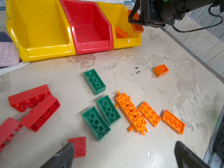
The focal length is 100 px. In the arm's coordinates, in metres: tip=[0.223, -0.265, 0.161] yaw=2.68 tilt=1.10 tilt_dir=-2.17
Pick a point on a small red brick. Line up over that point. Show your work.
Small red brick: pixel (78, 146)
Spot straight below the gripper: (104, 156)
Gap right in the picture ~ -0.052 m
Gap up in the picture ~ 0.014 m
Picture right, in the arm's axes = (cos(yaw), sin(yaw)) = (cos(2.68), sin(2.68)) = (-0.895, 0.445)
Picture up, in the arm's axes = (-sin(yaw), cos(yaw)) = (-0.445, -0.895)
Move = gap right * picture right + gap up * picture up = -0.052 * (-0.895, 0.445) + 0.014 * (-0.445, -0.895) = (0.040, -0.036) m
Target = tip + move = (0.223, -0.265) + (0.040, -0.036) = (0.263, -0.301) m
Distance to move = sqrt(0.040**2 + (-0.036)**2) = 0.054 m
Lined up before the move (within 0.02 m)? 0.054 >= 0.02, so no
